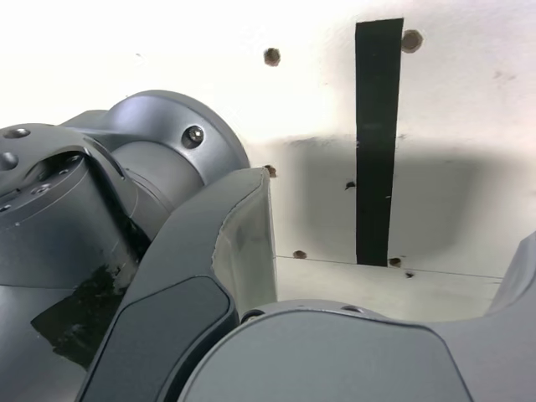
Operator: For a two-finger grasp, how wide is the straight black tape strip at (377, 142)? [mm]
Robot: 20 millimeters
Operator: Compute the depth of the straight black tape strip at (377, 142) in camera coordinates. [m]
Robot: 0.174 meters
